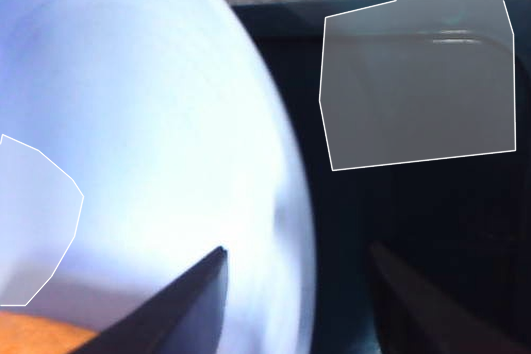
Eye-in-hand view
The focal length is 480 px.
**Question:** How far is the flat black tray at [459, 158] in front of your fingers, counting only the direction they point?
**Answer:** Only counting the approach direction, the flat black tray at [459, 158] is forward of the fingertip plane by 0.6 cm.

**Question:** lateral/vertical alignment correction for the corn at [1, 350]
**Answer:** In the wrist camera view, aligning the jaws with the corn at [1, 350] takes a move of 9.5 cm to the left and 4.5 cm down.

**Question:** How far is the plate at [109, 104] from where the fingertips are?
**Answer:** The plate at [109, 104] sits 9.6 cm from the gripper's fingertips.

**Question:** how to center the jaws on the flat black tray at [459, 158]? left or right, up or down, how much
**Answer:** The sideways and vertical offset from the gripper's axis to the flat black tray at [459, 158] is 3.9 cm to the right and 2.6 cm up.

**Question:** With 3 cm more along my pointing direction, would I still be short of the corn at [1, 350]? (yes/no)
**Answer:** No.

